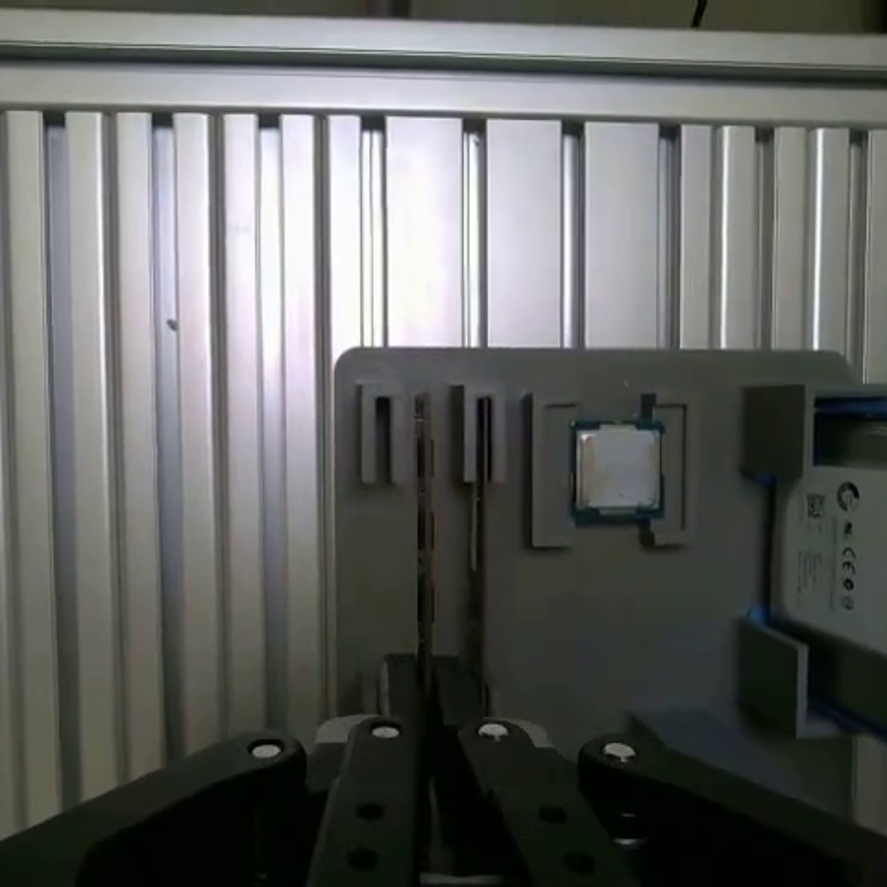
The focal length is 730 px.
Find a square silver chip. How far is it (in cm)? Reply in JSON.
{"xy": [618, 457], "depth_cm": 26.9}
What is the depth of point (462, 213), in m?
0.281
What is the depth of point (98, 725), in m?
0.279
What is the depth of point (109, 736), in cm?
27.9
